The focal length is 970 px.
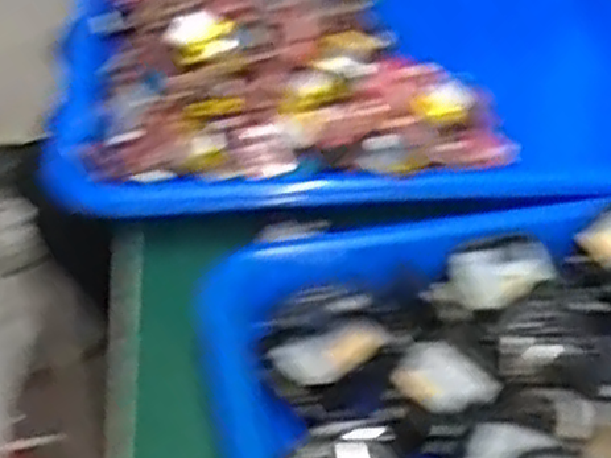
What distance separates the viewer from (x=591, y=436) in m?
0.360

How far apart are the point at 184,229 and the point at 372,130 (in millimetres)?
104

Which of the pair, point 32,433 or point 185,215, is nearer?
point 185,215

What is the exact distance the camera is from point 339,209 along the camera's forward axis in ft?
1.463

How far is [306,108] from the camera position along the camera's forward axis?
479 millimetres

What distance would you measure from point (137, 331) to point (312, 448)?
10.1 cm

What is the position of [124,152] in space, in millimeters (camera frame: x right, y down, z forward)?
(-86, -37, 473)

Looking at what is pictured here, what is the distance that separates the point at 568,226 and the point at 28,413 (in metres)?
0.476

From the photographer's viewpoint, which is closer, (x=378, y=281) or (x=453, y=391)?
(x=453, y=391)

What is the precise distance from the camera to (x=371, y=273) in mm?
427

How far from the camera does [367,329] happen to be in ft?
1.323

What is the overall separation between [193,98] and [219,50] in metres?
0.032

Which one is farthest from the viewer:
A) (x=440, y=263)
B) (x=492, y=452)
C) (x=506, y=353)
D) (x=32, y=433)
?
(x=32, y=433)

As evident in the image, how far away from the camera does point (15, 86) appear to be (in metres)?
1.375

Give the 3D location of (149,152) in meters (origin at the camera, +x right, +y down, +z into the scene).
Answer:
(-0.074, -0.037, 0.470)

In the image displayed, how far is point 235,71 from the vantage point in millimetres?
488

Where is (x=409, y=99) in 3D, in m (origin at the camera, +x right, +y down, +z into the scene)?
(0.052, -0.065, 0.482)

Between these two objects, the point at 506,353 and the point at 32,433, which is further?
the point at 32,433

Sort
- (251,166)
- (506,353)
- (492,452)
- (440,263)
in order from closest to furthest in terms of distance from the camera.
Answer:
1. (492,452)
2. (506,353)
3. (440,263)
4. (251,166)

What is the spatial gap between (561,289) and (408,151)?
0.106 m

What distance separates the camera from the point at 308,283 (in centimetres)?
42.3

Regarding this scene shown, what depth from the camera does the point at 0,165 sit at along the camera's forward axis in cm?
147.2

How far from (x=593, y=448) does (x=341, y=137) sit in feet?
0.638
